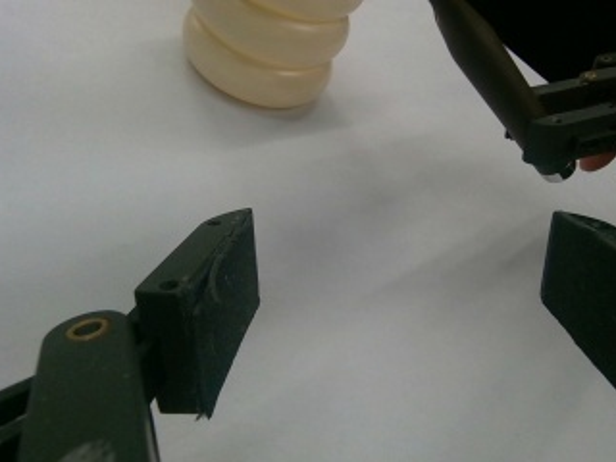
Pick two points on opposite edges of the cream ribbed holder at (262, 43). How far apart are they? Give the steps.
Physical size ≈ 9.4 cm
Edges: (187, 53), (335, 53)
Size in pixels = 335 - 187 = 148 px
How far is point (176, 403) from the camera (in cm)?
7.3
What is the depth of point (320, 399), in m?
0.180
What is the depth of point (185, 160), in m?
0.229
